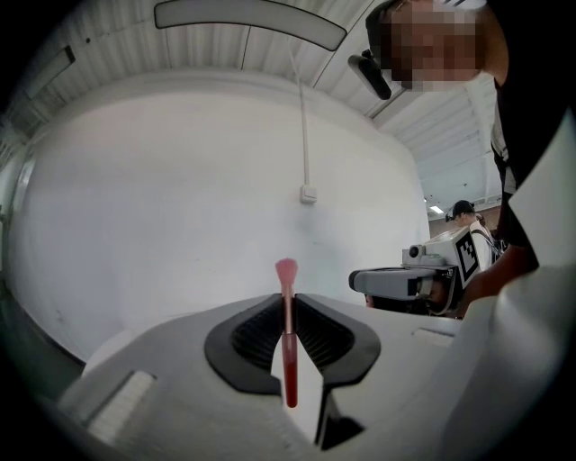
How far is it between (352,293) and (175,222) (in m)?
1.043

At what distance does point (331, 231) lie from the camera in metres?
0.777

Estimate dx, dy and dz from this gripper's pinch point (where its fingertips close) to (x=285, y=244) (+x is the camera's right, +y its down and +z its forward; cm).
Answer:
(-2.1, 2.4, 56.3)

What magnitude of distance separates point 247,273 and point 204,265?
199 mm

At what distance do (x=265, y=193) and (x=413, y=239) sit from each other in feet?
5.141

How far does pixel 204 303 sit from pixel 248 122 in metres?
1.028

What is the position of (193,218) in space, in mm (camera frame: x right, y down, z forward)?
(-437, -49, 547)

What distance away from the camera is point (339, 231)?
0.797 meters

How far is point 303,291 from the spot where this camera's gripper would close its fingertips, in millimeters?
621

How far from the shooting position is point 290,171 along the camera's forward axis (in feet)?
2.443

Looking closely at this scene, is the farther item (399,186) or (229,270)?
(399,186)

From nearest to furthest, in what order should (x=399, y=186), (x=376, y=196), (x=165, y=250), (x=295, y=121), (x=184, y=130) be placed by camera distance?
1. (x=165, y=250)
2. (x=184, y=130)
3. (x=295, y=121)
4. (x=376, y=196)
5. (x=399, y=186)

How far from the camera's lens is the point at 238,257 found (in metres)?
0.590

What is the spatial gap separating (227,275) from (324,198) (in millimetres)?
674

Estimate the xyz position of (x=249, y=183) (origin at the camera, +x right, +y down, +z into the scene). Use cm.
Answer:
(-19.6, -23.3, 65.7)

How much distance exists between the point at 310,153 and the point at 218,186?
1.993 feet

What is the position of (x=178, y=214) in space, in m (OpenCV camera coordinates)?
(-0.507, -0.066, 0.526)

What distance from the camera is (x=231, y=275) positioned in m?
0.568

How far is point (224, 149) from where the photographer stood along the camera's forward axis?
63.4cm

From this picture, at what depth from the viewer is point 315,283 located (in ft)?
2.267

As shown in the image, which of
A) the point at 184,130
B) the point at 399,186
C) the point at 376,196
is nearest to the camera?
the point at 184,130

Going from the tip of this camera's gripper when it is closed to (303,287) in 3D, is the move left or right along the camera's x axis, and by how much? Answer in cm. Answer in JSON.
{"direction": "right", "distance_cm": 7.2}

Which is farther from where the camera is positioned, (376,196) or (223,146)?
(376,196)

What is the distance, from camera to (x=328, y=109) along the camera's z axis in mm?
987

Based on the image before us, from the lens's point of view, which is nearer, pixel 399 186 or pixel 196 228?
pixel 196 228

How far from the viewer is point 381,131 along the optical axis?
1.295m

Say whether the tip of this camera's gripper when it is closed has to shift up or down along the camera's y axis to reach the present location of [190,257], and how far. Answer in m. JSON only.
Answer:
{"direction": "down", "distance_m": 0.076}
